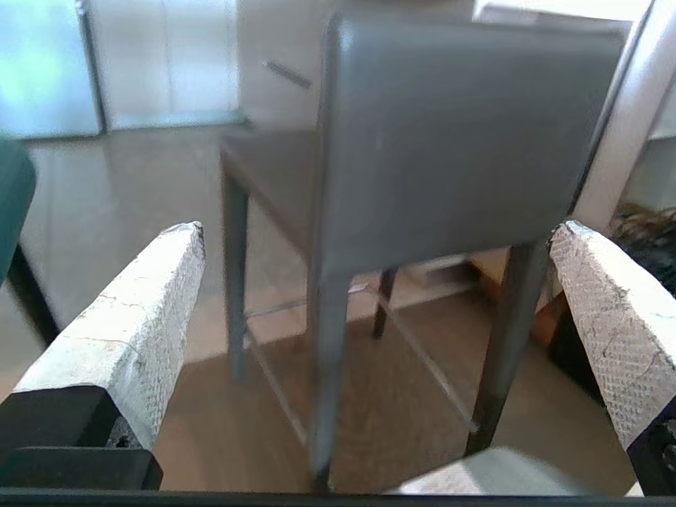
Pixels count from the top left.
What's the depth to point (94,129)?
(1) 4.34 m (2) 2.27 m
2
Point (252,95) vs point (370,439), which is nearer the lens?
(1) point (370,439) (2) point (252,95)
1
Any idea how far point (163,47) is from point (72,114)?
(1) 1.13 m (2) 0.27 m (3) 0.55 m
3
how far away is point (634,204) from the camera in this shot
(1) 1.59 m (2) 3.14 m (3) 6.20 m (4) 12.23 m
1
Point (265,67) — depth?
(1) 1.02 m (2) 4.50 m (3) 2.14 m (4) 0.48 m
3
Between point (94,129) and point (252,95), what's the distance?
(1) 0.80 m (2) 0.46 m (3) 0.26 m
1
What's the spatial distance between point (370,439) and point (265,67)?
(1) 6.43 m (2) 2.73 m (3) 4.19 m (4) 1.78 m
4
